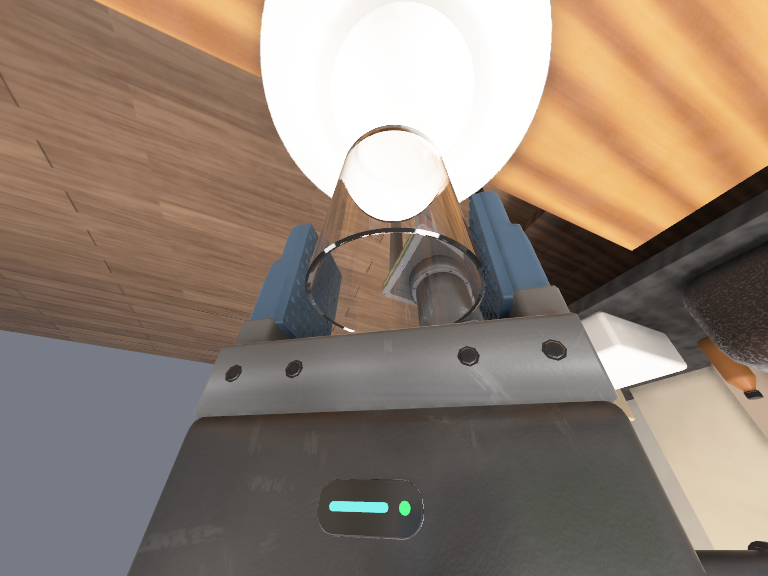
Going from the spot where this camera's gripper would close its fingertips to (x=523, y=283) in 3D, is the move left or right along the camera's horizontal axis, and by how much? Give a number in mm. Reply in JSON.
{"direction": "right", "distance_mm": 34}

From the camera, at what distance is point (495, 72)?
259 mm

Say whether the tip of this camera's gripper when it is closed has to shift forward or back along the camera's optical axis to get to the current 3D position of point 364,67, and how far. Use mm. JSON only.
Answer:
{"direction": "forward", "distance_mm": 137}

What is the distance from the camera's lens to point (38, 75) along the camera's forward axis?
1018mm

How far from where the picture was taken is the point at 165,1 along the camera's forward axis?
0.779ft

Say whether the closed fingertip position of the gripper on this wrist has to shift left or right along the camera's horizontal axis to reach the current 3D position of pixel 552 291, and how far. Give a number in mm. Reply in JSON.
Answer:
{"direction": "right", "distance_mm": 40}

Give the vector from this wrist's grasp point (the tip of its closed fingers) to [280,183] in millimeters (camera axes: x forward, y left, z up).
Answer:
(1214, 520, 498)

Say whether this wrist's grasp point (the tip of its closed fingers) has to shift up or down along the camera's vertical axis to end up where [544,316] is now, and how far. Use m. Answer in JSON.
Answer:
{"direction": "down", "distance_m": 0.029}

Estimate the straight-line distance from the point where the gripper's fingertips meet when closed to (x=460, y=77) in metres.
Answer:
0.25

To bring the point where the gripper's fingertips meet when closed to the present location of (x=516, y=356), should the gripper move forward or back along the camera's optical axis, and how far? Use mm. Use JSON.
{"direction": "back", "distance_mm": 71}

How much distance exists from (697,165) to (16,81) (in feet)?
6.67

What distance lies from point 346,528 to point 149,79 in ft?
5.09

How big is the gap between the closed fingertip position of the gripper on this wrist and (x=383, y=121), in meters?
0.24

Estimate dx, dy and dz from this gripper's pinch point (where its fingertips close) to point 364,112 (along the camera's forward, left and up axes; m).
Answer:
(0.168, 0.027, 0.171)

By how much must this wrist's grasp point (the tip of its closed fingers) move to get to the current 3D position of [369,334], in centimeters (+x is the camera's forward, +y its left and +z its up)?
(-5.9, 0.9, -3.4)

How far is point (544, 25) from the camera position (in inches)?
9.10

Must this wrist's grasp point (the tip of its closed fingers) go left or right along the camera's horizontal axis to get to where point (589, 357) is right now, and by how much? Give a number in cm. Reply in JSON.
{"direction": "right", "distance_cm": 3.7}

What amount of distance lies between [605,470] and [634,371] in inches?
40.17

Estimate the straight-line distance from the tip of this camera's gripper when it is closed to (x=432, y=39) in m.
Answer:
0.24

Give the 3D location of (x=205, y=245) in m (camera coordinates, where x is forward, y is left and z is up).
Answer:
(1.686, 1.114, 0.265)
